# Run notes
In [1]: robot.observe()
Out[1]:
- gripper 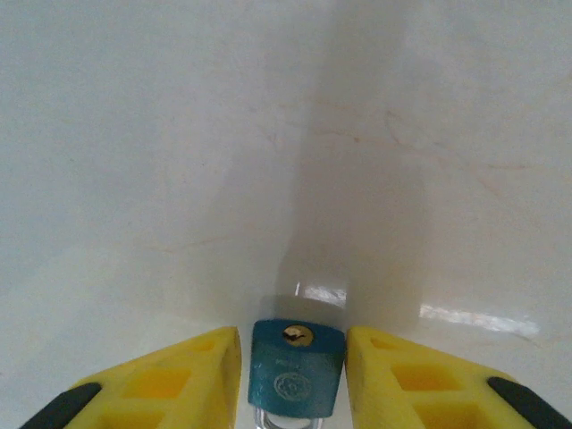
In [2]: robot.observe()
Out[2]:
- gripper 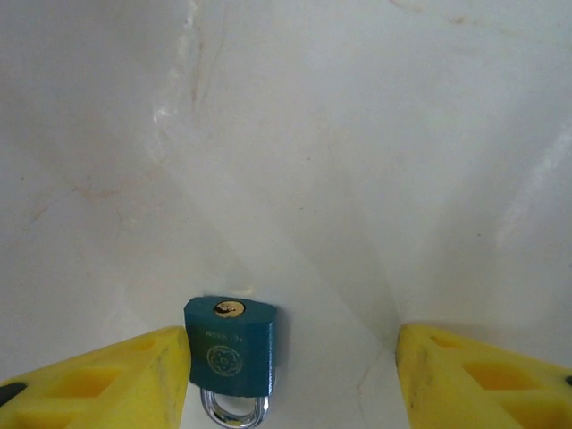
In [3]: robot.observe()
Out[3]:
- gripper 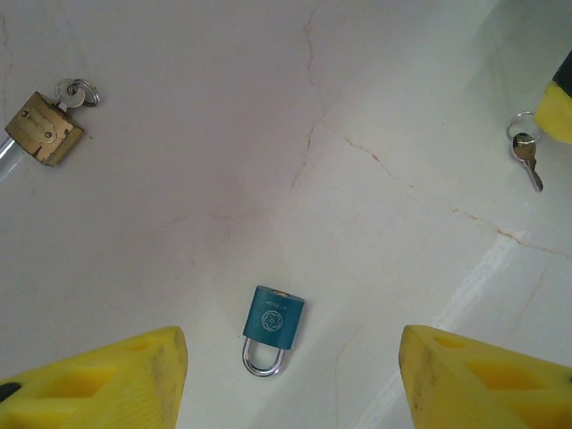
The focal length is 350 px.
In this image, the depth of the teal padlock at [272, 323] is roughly 16.7 centimeters.
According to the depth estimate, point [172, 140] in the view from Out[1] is 8.1 centimeters from the camera.
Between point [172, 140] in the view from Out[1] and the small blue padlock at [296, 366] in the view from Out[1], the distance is 6.1 centimeters.
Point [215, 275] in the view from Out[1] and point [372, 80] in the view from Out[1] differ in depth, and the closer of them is point [372, 80] in the view from Out[1].
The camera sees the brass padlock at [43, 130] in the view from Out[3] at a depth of 17.4 centimeters.
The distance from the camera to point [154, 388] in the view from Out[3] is 7.4 centimeters.
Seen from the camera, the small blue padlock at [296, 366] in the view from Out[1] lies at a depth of 8.5 centimeters.
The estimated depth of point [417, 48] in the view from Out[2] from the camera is 7.2 centimeters.
